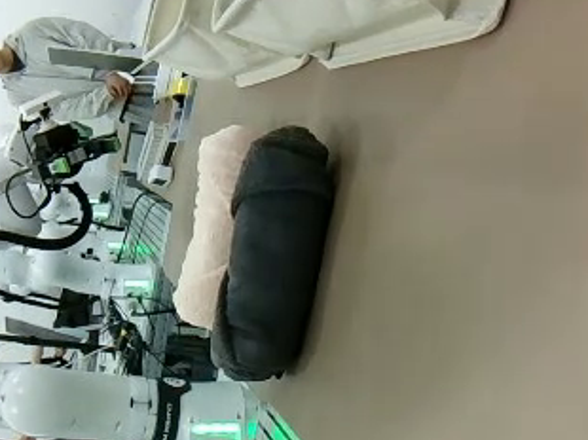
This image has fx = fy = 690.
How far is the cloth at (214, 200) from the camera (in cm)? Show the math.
Actual size ≈ 21.3 cm
Endpoints: (187, 320), (231, 126)
Apparent size = √((231 - 187)² + (320 - 126)²) = 199 px
Depth = focal length · actual size / apparent size = 690 · 21.3 / 199 = 73.9 cm
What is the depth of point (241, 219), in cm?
55.9
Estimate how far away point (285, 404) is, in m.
0.607
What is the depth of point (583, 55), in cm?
30.4
